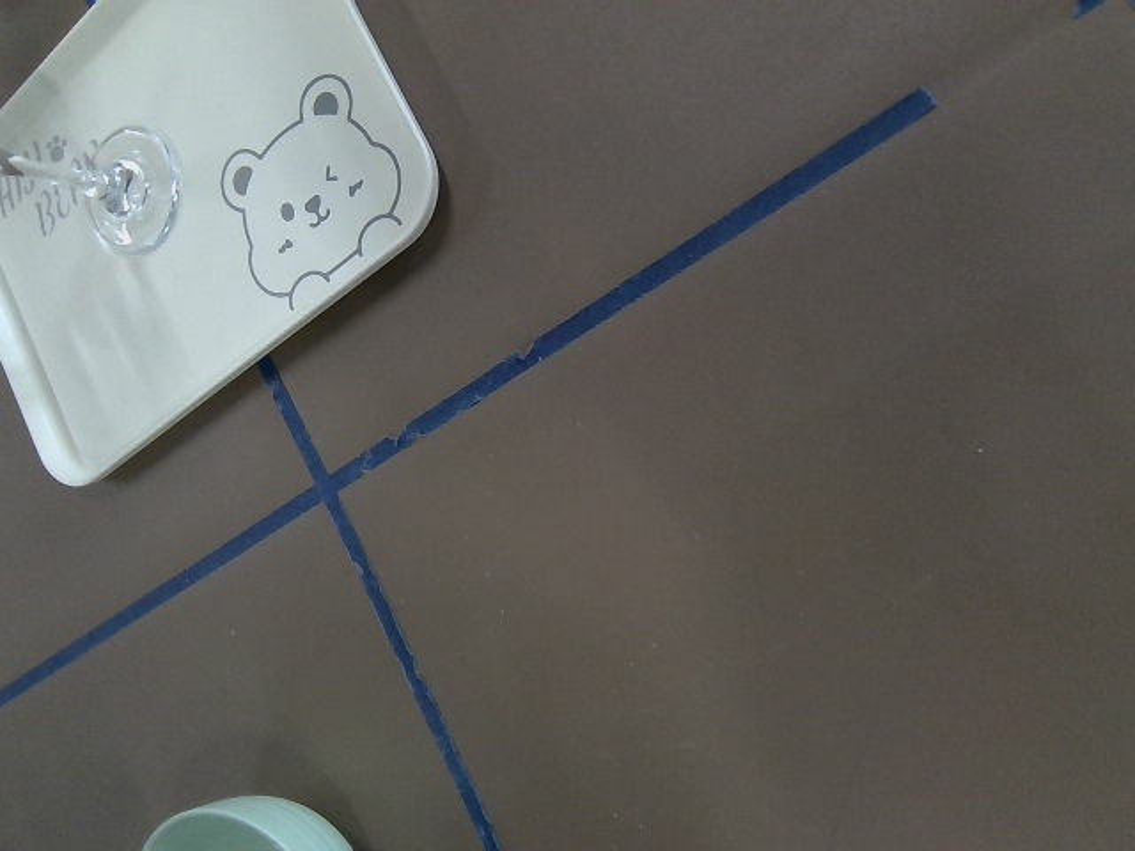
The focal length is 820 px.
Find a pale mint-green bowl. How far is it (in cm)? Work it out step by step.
Position in the image: (258, 823)
Edges: (164, 823), (328, 823)
Apparent span = 328 - 164 = 164 px
Physical span ≈ 8.0 cm
Distance from the camera = focal length × physical span / apparent span = 820 × 8.0 / 164 = 40.0 cm
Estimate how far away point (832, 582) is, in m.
0.327
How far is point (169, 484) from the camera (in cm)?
46.4
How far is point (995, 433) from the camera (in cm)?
30.2
